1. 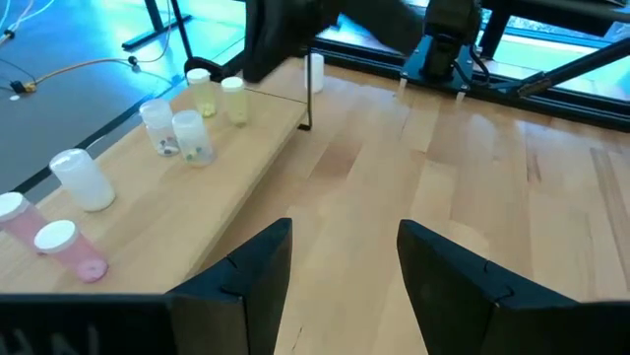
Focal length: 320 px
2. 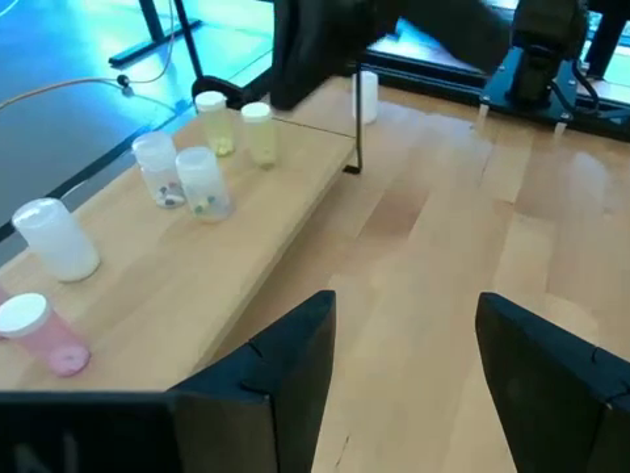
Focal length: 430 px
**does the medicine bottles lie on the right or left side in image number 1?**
Left

